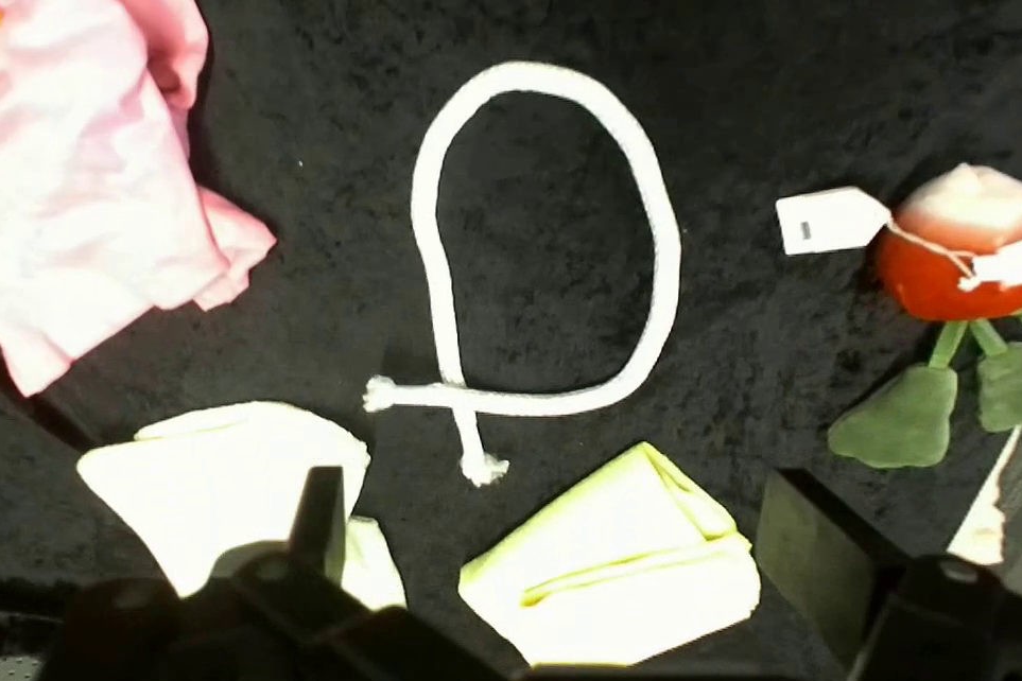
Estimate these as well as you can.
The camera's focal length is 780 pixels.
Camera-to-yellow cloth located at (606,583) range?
Around 53.1 cm.
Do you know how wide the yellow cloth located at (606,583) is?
Around 17.7 cm.
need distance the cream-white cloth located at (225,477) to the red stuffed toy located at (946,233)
Around 43.8 cm.
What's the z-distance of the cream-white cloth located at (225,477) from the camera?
Around 53.6 cm.
